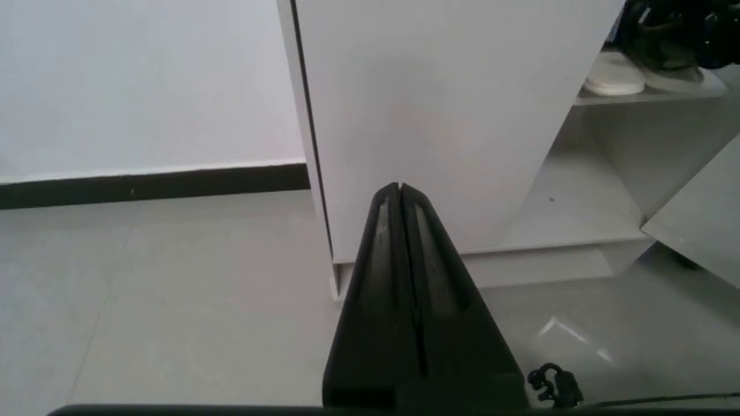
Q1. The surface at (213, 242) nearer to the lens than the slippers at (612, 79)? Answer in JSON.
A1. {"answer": false}

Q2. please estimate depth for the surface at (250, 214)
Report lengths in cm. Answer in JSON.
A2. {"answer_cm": 68.4}

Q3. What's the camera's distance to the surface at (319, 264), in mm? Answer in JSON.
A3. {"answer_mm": 635}

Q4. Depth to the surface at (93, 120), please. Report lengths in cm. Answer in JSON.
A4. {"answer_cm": 57.6}

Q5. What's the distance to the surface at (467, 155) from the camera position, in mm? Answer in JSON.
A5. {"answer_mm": 360}

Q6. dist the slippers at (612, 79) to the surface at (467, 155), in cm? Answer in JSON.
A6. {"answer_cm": 16.7}

